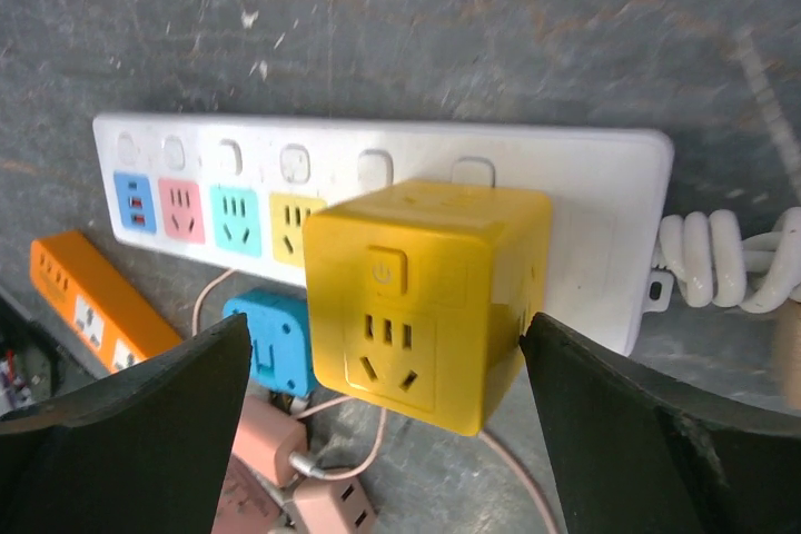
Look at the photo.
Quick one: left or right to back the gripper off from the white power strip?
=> right
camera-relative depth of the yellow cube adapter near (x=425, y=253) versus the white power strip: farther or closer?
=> closer
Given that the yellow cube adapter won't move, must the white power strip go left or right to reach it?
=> right
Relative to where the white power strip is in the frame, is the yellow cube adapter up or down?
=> down
